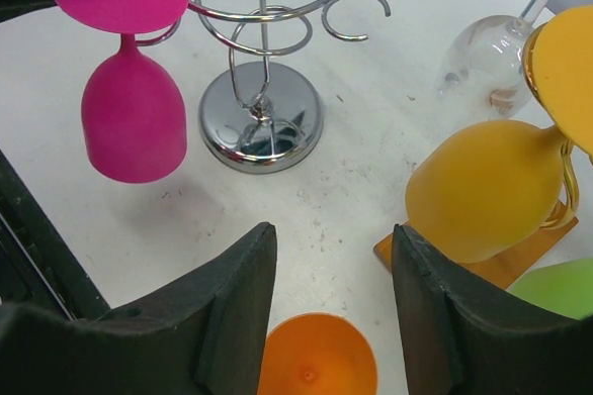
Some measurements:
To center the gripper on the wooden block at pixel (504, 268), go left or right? Right.
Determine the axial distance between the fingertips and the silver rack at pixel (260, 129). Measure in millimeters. Around 288 mm.
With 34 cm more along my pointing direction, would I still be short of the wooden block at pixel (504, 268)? No.
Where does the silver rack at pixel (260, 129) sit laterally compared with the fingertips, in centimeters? Left 9.1 cm.
